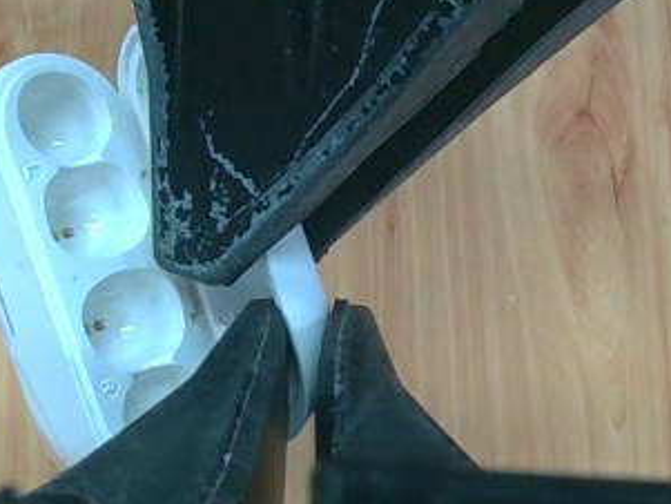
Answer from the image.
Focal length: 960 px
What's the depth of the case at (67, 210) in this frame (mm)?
140 mm.
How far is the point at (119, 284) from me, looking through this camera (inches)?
5.5 in.
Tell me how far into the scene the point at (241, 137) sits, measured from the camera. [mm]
123 mm.
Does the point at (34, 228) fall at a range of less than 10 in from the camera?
Yes.
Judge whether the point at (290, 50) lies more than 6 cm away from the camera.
Yes.
